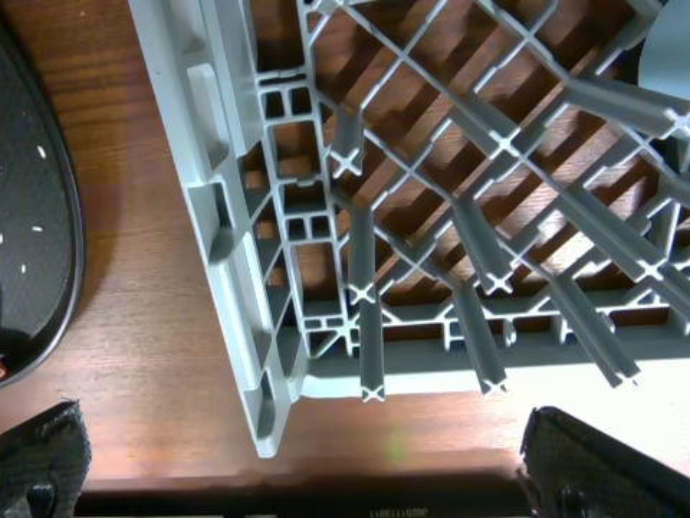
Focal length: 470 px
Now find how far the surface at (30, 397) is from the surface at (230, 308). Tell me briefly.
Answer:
It comes to 28.6 centimeters.
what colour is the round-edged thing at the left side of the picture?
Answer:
it's black or very dark grey.
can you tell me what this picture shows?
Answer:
a close view from above of a pale grey rack with rows of upright prongs on a brown surface, with part of a dark, round-edged object on the left and dark gripper fingers at the bottom corners.
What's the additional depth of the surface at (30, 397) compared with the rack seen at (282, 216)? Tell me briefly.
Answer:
My estimate is 10.2 centimeters.
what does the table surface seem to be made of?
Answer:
wood, or something wood-look
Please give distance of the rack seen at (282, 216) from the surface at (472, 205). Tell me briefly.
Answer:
Approximately 9.9 centimeters.
